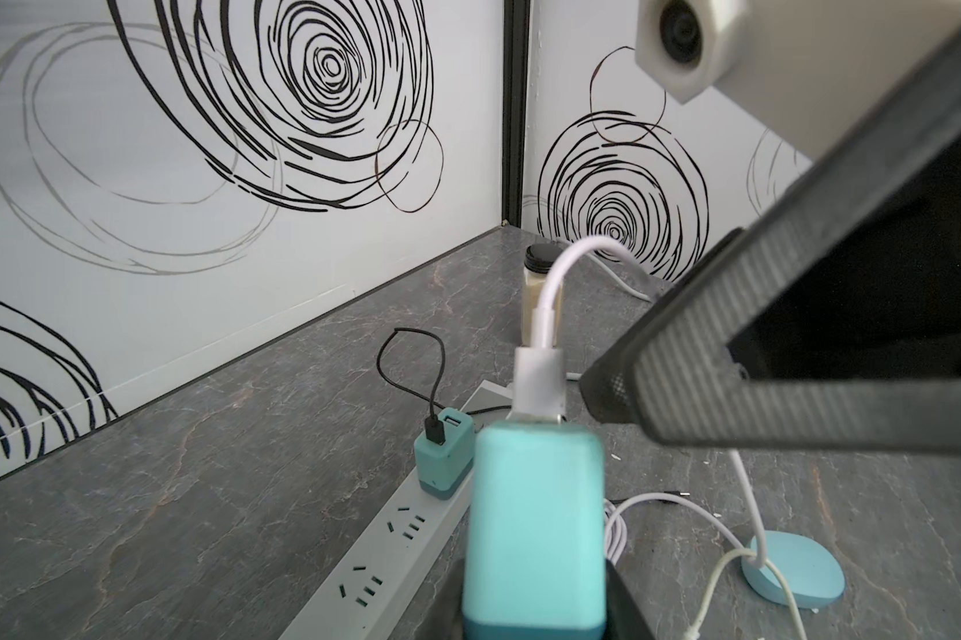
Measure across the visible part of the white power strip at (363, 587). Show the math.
Actual span ≈ 5.0 cm
Edges: (335, 565), (400, 616)
Span in pixels = √((400 - 335)² + (616 - 565)²) = 83 px
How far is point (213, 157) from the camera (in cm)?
37.8
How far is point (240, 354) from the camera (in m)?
0.45
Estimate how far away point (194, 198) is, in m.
0.38
